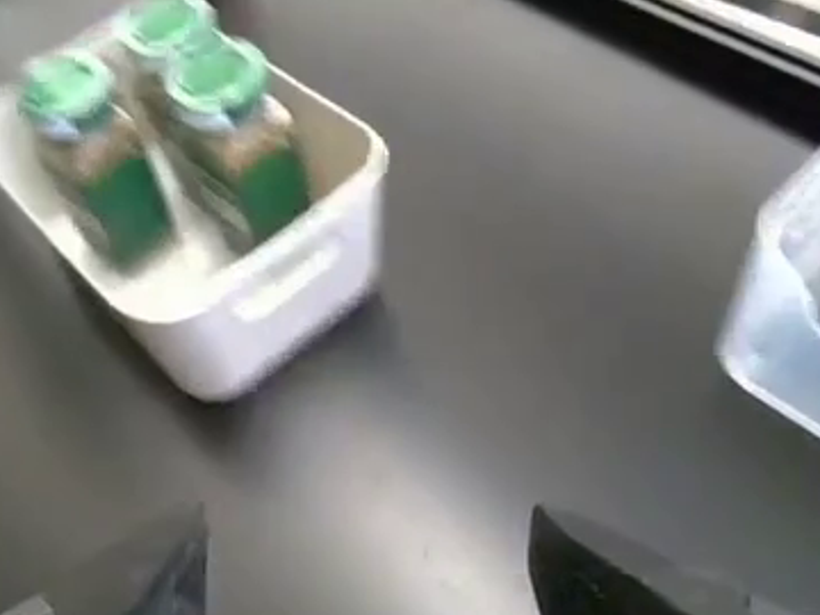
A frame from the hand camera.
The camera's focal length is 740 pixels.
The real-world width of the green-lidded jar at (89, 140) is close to 1.9 inches.
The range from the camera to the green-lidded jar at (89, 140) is 13.3 inches.
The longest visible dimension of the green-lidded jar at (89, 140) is 4.1 inches.
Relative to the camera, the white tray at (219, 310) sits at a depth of 12.1 inches.
